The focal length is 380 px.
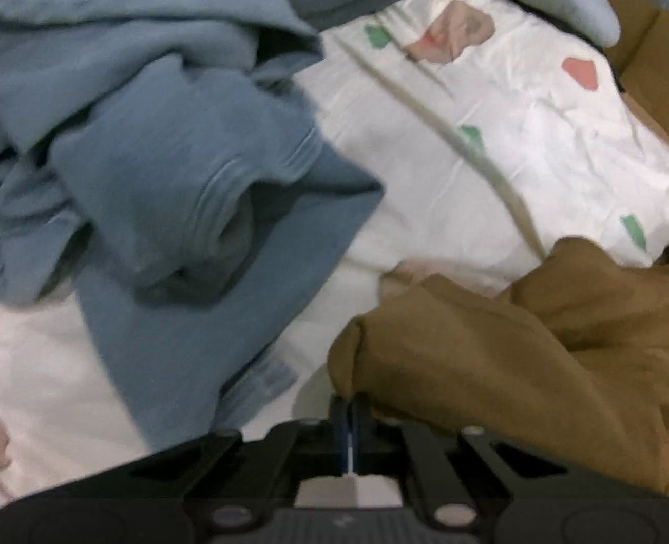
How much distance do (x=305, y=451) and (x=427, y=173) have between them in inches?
10.50

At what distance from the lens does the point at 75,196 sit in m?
0.18

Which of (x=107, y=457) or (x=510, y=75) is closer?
(x=107, y=457)

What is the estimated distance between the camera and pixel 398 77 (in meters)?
0.36

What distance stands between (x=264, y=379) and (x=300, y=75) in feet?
1.03

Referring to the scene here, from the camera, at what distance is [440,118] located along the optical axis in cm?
33.4

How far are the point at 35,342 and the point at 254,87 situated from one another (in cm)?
24.8

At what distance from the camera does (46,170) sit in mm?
182

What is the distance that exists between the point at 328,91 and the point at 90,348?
31.7 centimetres

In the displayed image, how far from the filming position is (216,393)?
0.20 meters

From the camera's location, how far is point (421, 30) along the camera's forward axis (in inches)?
15.90

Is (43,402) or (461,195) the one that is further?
(461,195)

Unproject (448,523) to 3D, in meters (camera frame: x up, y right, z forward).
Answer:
(-0.041, 0.019, 0.049)

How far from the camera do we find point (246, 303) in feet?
0.75

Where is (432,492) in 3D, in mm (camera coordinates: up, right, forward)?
(-40, 18, 57)

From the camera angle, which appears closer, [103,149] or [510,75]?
[103,149]

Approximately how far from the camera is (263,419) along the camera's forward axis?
21.0 centimetres
